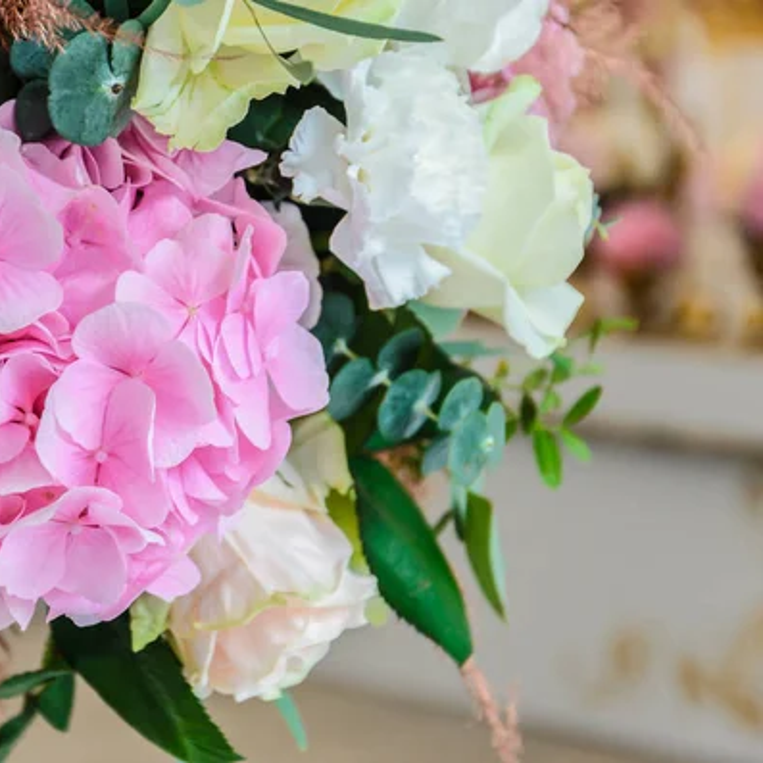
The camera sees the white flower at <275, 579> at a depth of 575 mm.
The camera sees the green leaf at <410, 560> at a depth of 599 mm.
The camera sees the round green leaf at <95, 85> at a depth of 484 mm.
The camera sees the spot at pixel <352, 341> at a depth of 598 mm.
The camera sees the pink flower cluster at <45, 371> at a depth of 489 mm.
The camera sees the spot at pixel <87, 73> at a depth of 482 mm.
